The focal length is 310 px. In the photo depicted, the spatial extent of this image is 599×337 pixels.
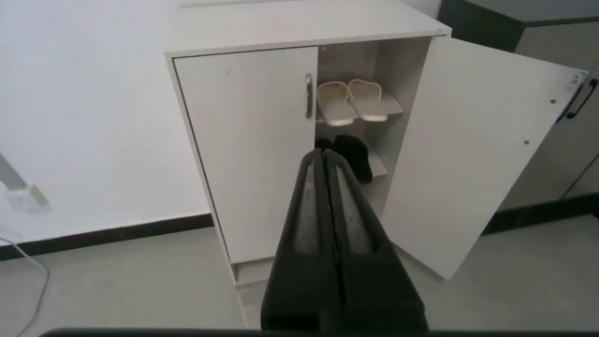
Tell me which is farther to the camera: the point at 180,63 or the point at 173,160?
the point at 173,160

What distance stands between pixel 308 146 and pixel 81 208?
92.5cm

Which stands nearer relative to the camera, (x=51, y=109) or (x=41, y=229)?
(x=51, y=109)

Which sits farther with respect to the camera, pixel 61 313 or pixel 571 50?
pixel 61 313

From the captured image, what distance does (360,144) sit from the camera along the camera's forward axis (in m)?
1.055

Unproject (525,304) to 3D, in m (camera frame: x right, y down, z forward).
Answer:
(0.822, 0.474, 1.088)

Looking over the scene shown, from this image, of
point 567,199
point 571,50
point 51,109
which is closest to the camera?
point 571,50

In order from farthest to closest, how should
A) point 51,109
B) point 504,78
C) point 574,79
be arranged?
point 51,109
point 504,78
point 574,79

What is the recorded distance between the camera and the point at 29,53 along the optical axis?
0.782 metres

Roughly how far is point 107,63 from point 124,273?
0.780 metres

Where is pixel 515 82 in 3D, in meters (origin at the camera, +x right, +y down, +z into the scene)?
(0.424, -0.175, 0.589)

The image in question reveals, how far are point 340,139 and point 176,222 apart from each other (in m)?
0.746

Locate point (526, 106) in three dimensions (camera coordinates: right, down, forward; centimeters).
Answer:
(44.9, -13.0, 59.3)

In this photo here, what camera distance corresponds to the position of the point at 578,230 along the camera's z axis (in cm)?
131.0

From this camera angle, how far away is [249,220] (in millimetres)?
894

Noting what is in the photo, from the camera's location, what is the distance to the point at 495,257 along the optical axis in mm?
1219

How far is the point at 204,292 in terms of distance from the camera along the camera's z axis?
1128 mm

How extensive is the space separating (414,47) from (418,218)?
19.61 inches

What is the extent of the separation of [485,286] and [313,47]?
1094 millimetres

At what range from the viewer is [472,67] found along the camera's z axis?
0.633 meters

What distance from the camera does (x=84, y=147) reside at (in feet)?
3.199

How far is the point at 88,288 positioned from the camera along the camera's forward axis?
1.133 meters

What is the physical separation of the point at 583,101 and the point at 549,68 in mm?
536
